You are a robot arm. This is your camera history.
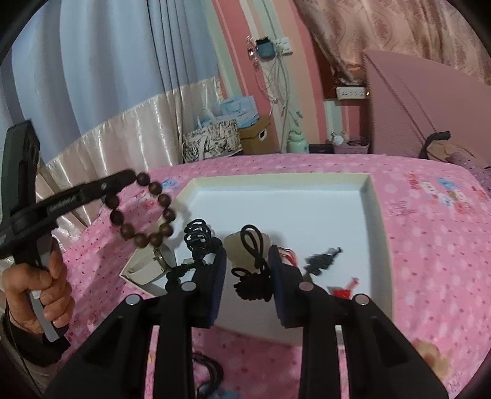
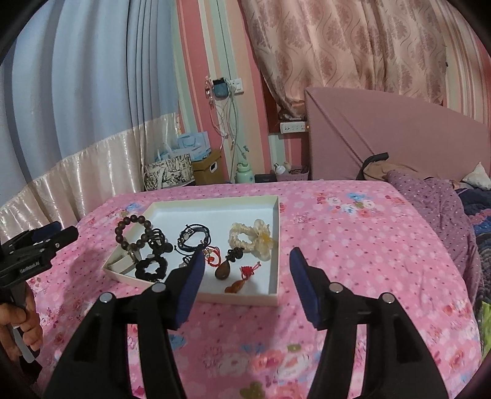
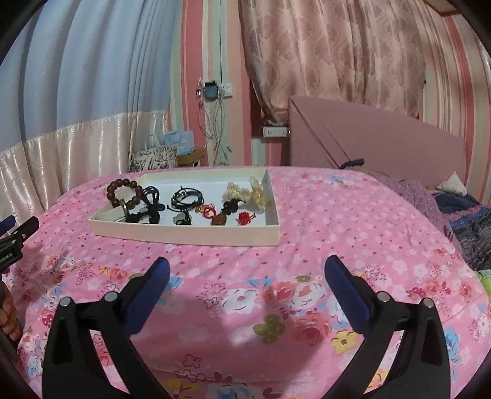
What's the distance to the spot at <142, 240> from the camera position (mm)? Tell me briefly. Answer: It's roughly 258 millimeters from the lens.
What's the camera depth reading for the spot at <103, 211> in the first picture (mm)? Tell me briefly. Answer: I'd estimate 454 millimeters.
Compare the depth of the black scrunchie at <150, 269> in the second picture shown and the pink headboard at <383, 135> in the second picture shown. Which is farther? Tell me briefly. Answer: The more distant is the pink headboard.
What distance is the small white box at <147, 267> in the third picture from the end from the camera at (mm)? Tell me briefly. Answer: Maybe 208 millimeters.
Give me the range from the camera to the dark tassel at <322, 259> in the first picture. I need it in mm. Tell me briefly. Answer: It's roughly 184 millimeters from the lens.
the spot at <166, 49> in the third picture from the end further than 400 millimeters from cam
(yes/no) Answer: Yes
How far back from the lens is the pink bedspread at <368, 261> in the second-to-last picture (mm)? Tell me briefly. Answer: 245 millimeters or so.
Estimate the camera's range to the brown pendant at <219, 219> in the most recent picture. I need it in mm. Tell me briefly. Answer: 299 millimeters.
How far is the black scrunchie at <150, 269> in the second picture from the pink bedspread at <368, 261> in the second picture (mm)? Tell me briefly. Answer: The distance is about 380 millimeters.
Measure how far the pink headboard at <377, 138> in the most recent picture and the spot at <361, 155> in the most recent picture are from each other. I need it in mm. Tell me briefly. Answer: Roughly 188 millimeters.
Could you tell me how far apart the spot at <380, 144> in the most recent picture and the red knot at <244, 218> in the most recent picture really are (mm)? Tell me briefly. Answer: I get 1175 millimeters.
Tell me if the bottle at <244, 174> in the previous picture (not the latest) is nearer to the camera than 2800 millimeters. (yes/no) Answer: Yes
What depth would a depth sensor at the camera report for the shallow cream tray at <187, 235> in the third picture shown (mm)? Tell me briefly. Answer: It's about 247 millimeters away.
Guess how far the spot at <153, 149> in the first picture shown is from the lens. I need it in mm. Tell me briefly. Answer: I'd say 612 millimeters.
